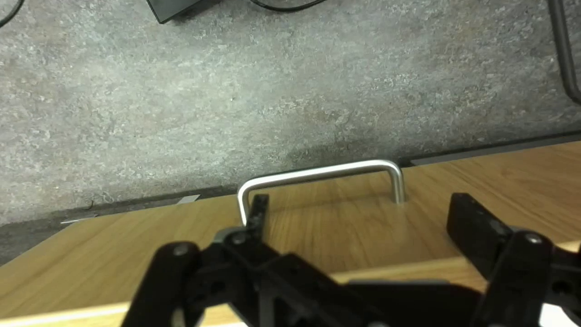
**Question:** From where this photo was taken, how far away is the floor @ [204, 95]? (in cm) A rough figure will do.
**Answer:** 98 cm, roughly.

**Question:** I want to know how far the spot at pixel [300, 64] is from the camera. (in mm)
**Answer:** The camera is 933 mm from the spot at pixel [300, 64].

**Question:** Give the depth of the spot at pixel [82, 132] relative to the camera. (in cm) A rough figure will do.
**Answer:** The spot at pixel [82, 132] sits about 104 cm away.

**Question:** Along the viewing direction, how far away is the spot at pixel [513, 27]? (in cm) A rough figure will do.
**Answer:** I'd say 87 cm.

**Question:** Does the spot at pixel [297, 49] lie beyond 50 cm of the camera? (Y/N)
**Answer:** Y

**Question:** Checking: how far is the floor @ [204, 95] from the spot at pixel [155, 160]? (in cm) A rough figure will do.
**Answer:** About 26 cm, straight-line.

